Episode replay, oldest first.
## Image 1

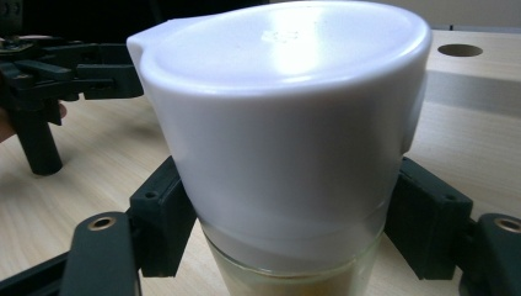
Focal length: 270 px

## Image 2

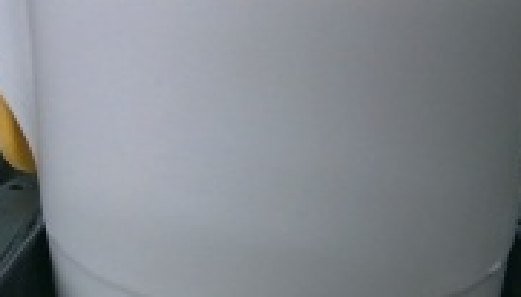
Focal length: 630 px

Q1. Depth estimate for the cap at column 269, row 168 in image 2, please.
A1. 2.2 inches

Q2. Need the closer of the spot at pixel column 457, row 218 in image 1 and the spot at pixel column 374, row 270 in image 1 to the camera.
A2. the spot at pixel column 457, row 218 in image 1

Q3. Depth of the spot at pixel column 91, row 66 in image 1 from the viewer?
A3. 8.7 inches

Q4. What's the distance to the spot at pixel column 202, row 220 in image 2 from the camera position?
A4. 2.3 inches

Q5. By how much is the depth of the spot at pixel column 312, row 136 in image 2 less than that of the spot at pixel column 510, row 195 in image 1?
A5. 4.6 inches

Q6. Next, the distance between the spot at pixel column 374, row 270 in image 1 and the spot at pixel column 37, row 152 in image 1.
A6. 11.1 inches

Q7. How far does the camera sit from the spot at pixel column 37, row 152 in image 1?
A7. 9.3 inches

